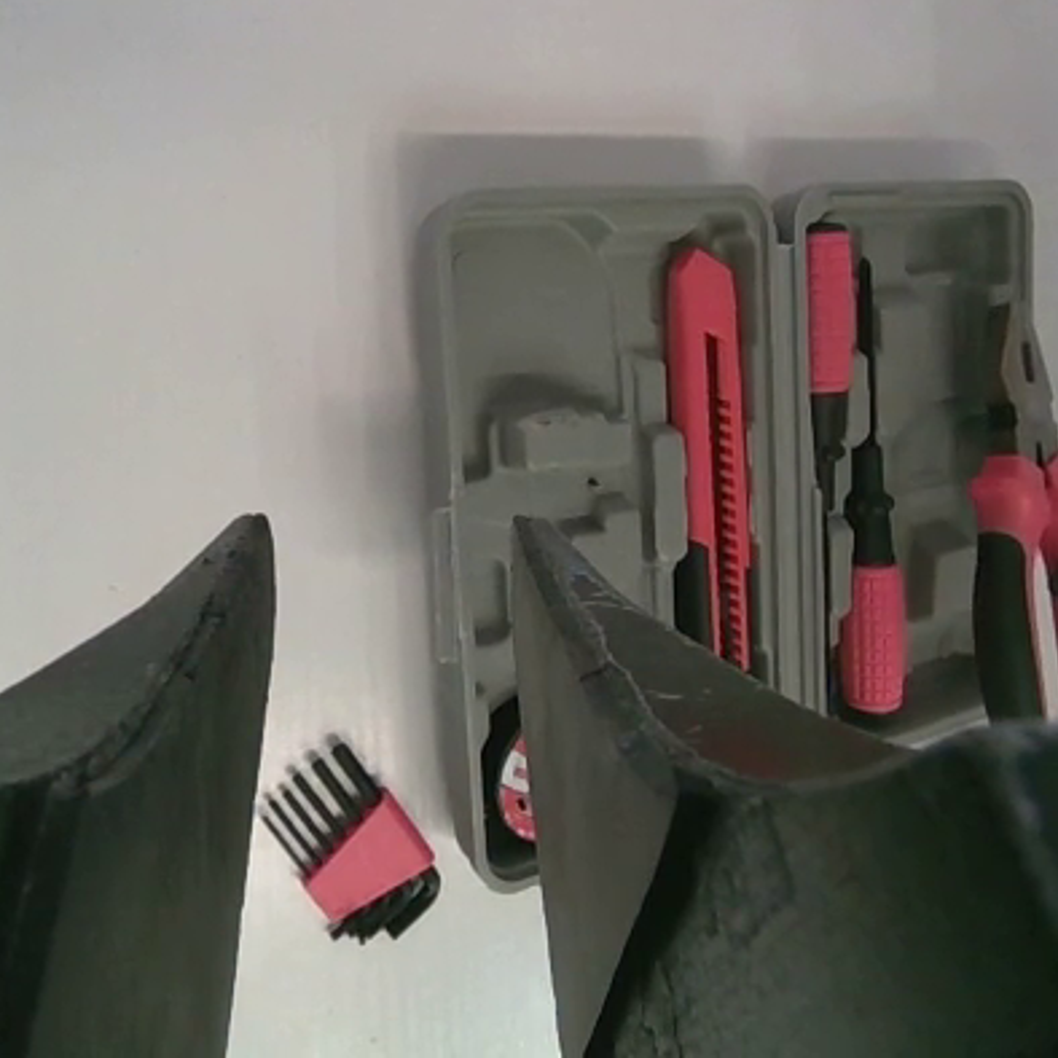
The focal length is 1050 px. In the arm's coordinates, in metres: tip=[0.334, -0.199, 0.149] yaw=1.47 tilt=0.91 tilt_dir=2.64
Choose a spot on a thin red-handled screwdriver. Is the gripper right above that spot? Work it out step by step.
Thin red-handled screwdriver: pixel (871, 635)
Spot straight below the gripper: (162, 461)
Gap right in the picture ≈ 0.240 m
Gap up in the picture ≈ -0.072 m
Picture right, in the arm's axes = (cos(yaw), sin(yaw)) = (cos(1.47), sin(1.47)) = (0.101, 0.995)
Picture up, in the arm's axes = (-sin(yaw), cos(yaw)) = (-0.995, 0.101)
Move = gap right × picture right + gap up × picture up = 0.240 × (0.101, 0.995) + (-0.072) × (-0.995, 0.101) = (0.096, 0.232) m
Target = tip + move = (0.334, -0.199) + (0.096, 0.232) = (0.430, 0.033) m
Distance to move = √(0.096² + 0.232²) = 0.251 m
Lined up (within 0.02 m)? 0.251 ≥ 0.02, so no
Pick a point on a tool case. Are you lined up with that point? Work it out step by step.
Tool case: pixel (543, 280)
Spot straight below the gripper: (162, 461)
Gap right in the picture ≈ 0.114 m
Gap up in the picture ≈ 0.049 m
Picture right, in the arm's axes = (cos(yaw), sin(yaw)) = (cos(1.47), sin(1.47)) = (0.101, 0.995)
Picture up, in the arm's axes = (-sin(yaw), cos(yaw)) = (-0.995, 0.101)
Move = gap right × picture right + gap up × picture up = 0.114 × (0.101, 0.995) + 0.049 × (-0.995, 0.101) = (-0.037, 0.118) m
Target = tip + move = (0.334, -0.199) + (-0.037, 0.118) = (0.297, -0.081) m
Distance to move = √((-0.037)² + 0.118²) = 0.124 m
Lined up (within 0.02 m)? 0.124 ≥ 0.02, so no
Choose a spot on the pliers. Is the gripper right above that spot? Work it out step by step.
Pliers: pixel (1032, 487)
Spot straight below the gripper: (162, 461)
Gap right in the picture ≈ 0.276 m
Gap up in the picture ≈ -0.019 m
Picture right, in the arm's axes = (cos(yaw), sin(yaw)) = (cos(1.47), sin(1.47)) = (0.101, 0.995)
Picture up, in the arm's axes = (-sin(yaw), cos(yaw)) = (-0.995, 0.101)
Move = gap right × picture right + gap up × picture up = 0.276 × (0.101, 0.995) + (-0.019) × (-0.995, 0.101) = (0.047, 0.273) m
Target = tip + move = (0.334, -0.199) + (0.047, 0.273) = (0.381, 0.074) m
Distance to move = √(0.047² + 0.273²) = 0.277 m
Lined up (within 0.02 m)? 0.277 ≥ 0.02, so no
